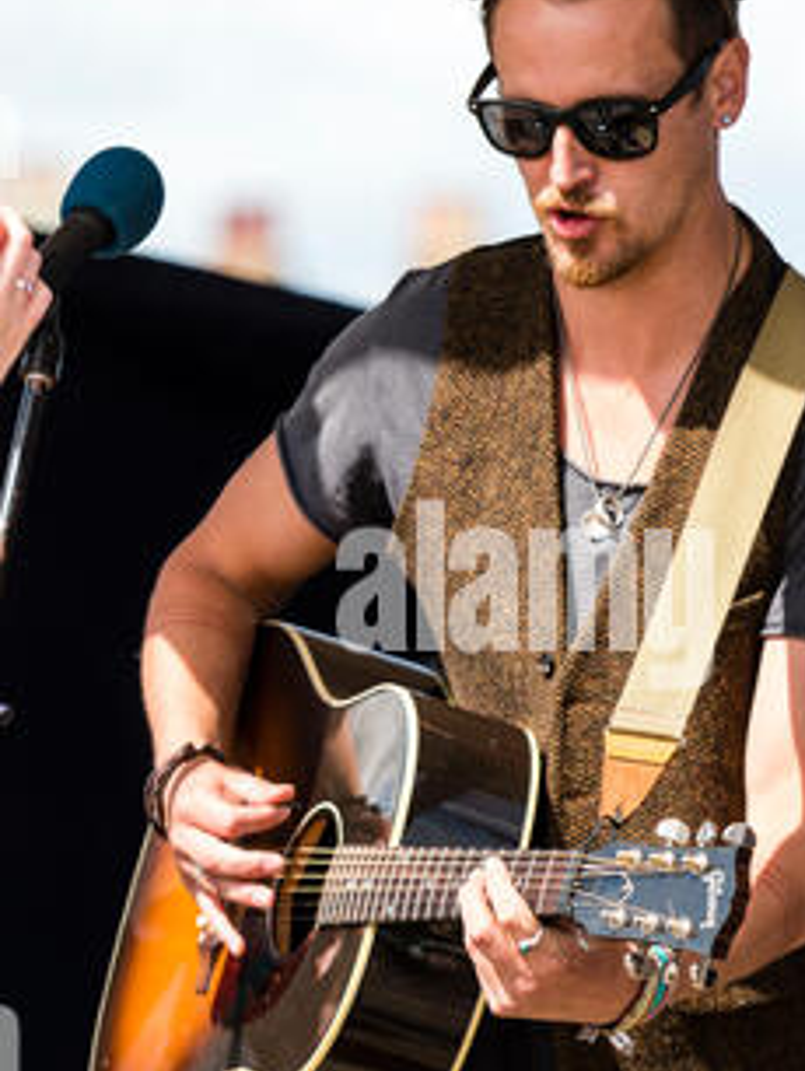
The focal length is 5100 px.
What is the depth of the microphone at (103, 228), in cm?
562.5
